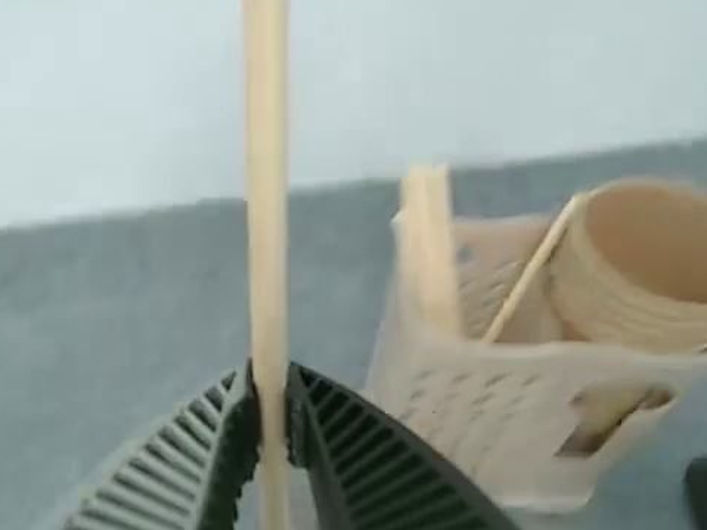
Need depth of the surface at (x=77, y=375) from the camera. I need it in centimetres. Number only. 42.6
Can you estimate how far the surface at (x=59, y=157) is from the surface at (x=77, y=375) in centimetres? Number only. 15.5
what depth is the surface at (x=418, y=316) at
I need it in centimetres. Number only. 29.3
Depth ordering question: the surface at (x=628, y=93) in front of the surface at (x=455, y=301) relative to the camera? nope
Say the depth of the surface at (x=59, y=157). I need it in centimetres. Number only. 46.1
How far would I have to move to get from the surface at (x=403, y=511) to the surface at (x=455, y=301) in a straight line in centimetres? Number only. 22.9
